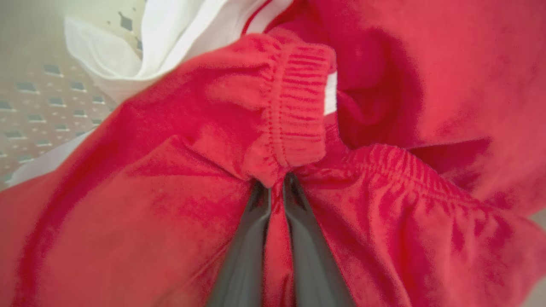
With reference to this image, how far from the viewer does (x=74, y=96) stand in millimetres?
113

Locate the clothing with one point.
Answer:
[149,213]

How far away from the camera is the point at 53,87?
10.0 centimetres

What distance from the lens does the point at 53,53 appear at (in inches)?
3.48

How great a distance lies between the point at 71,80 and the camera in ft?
0.349

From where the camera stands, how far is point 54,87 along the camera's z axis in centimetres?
10.1

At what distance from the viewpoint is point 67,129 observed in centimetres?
12.3

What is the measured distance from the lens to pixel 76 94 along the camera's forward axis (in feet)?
0.373
